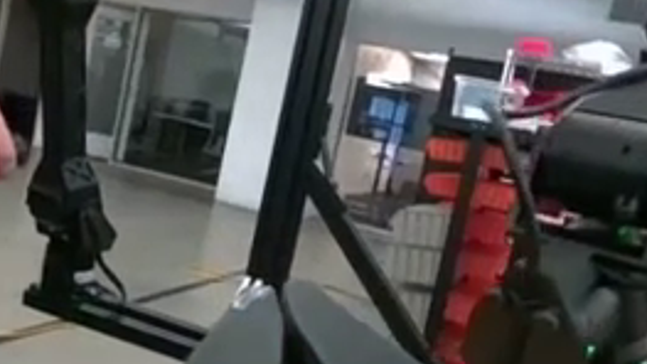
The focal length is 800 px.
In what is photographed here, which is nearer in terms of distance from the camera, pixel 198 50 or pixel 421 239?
pixel 421 239

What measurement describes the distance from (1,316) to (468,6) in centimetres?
299.0

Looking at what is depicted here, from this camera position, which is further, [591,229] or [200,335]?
[200,335]

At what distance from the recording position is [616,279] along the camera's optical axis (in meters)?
0.443

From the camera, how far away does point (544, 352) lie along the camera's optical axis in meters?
0.412

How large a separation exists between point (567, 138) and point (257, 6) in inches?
165.83

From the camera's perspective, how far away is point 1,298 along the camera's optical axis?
124.72 inches

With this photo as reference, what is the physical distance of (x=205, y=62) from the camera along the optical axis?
4.556 metres

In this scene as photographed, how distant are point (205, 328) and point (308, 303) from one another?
0.789 meters

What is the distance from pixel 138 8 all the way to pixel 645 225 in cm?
444.5

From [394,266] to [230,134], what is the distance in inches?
76.08

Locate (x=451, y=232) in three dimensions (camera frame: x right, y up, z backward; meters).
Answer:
(0.395, -0.160, -2.646)

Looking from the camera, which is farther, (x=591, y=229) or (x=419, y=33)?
(x=419, y=33)

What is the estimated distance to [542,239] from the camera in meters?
0.460

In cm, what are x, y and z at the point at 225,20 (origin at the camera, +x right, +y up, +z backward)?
(-57.0, 92.3, -454.7)

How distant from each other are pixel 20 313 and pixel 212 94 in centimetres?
188.5

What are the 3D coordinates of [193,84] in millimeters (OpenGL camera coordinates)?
(-758, 561, -4559)

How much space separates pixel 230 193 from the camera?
457.1cm

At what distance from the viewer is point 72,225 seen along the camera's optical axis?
2.814 feet

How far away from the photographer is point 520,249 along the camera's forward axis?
18.59 inches

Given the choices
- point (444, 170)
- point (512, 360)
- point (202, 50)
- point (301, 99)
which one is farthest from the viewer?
point (202, 50)

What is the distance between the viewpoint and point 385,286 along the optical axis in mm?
775

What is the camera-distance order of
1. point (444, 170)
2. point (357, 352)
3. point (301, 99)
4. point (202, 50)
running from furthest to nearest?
point (202, 50) → point (444, 170) → point (301, 99) → point (357, 352)
